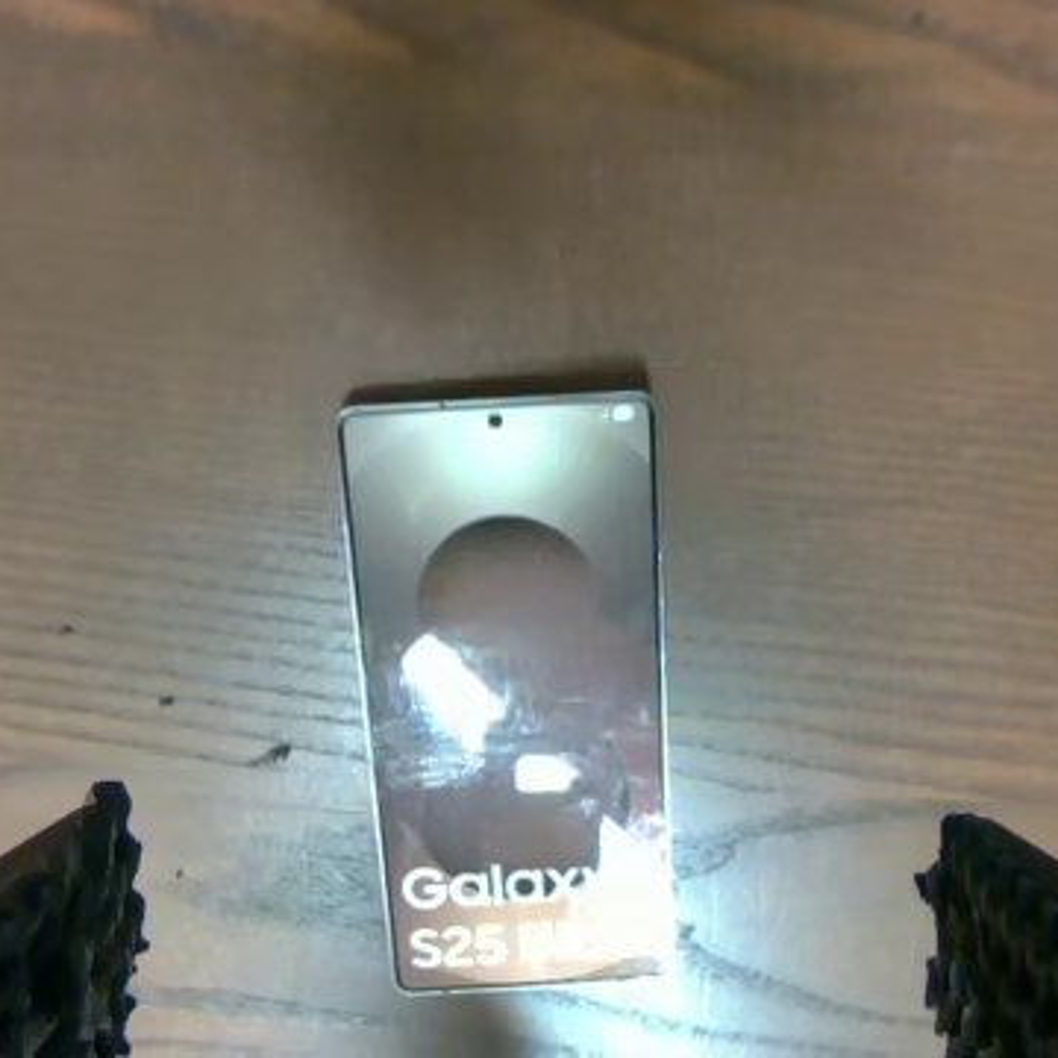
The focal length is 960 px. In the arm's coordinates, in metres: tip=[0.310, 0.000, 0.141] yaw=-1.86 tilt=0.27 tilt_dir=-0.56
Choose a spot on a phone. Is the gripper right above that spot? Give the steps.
Phone: at (501, 486)
Where the gripper would land: (515, 552)
Offset right in the image ≈ -0.004 m
Offset up in the image ≈ 0.017 m
Image right, in the arm's axes = (cos(yaw), sin(yaw)) = (cos(-1.86), sin(-1.86)) = (-0.285, -0.958)
Image up, in the arm's axes = (-sin(yaw), cos(yaw)) = (0.958, -0.285)
Move = offset right · image right + offset up · image up = -0.004 · (-0.285, -0.958) + 0.017 · (0.958, -0.285) = (0.017, -0.001) m
Target = tip + move = (0.310, 0.000) + (0.017, -0.001) = (0.327, -0.001) m
Length of the move = √(0.017² + (-0.001)²) = 0.017 m
Lined up (within 0.02 m)? 0.017 < 0.02, so yes
